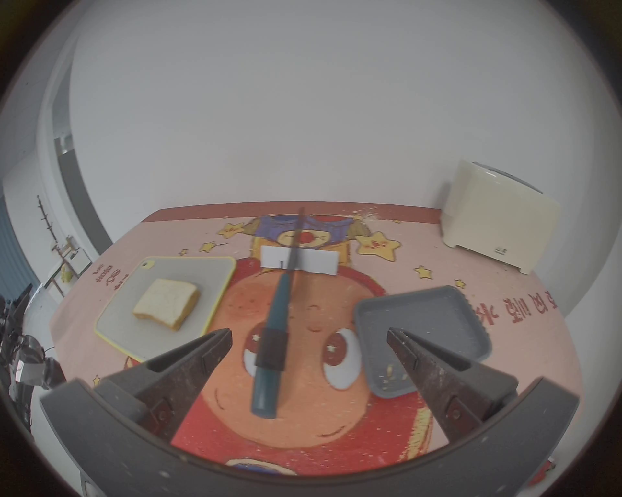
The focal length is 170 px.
Of the two, the grey plate seen at (x=420, y=320) and the surface at (x=160, y=268), the farther is the surface at (x=160, y=268).
The segment joining the surface at (x=432, y=273) and the grey plate seen at (x=420, y=320) has a length of 10 cm.
The scene depth at the surface at (x=284, y=397) is 12 cm.
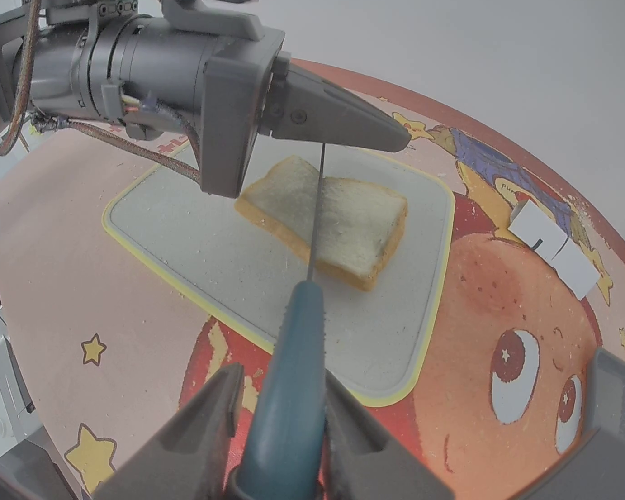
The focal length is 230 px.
Of the two, the surface at (x=90, y=221) and the surface at (x=166, y=358), the farther is the surface at (x=90, y=221).
The segment joining the cutting board seen at (x=203, y=235) and the bread slice seen at (x=326, y=216) has a length of 8 cm.
The scene depth at the cutting board seen at (x=203, y=235) is 15 cm.
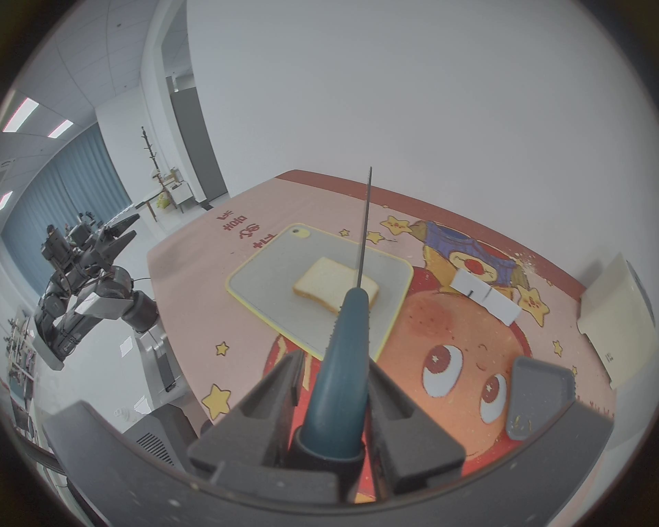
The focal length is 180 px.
Of the two, the surface at (x=164, y=268) and the surface at (x=226, y=348), the farther is the surface at (x=164, y=268).
The segment joining the surface at (x=189, y=231) and the bread seen at (x=332, y=283) has a length of 43 cm.
The scene depth at the bread seen at (x=332, y=283) is 25 cm.
